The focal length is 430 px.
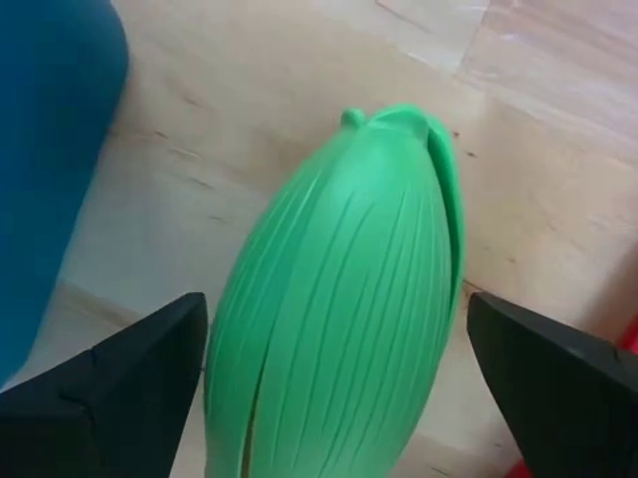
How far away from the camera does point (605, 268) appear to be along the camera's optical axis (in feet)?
0.416

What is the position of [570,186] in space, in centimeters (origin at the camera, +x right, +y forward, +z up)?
(7.2, 12.5, 1.5)

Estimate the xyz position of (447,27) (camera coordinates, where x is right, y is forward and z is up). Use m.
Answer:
(0.035, 0.119, 0.058)

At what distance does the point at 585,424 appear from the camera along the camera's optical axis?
71 millimetres

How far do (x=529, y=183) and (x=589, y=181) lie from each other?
0.017 m

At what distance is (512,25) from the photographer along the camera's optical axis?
0.120 m

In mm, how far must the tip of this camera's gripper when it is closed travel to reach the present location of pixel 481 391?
53

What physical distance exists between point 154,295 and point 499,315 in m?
0.090

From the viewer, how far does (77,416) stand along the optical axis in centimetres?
5.5

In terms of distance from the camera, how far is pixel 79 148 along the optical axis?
0.103 metres

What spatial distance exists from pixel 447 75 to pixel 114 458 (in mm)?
118

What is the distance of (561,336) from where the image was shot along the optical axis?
82mm

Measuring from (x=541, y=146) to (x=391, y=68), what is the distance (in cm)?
4.8

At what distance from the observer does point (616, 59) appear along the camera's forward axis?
0.396ft

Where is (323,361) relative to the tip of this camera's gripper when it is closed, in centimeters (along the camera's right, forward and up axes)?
(-0.7, -2.6, -0.5)

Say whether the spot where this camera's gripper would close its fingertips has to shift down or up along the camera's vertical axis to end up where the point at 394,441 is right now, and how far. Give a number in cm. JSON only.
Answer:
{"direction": "down", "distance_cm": 2.6}

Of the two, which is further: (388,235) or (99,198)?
(99,198)

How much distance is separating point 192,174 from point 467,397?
0.103m

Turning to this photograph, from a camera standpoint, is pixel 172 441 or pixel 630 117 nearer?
pixel 172 441

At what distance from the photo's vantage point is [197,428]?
0.129 meters

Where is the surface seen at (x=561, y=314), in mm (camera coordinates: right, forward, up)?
(71, 127, -22)

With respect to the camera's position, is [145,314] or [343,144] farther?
[145,314]

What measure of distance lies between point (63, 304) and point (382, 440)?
9.5cm

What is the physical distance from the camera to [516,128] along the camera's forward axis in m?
0.123

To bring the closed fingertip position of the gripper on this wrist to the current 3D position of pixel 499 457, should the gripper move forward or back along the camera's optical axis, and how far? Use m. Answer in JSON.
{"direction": "forward", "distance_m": 0.023}
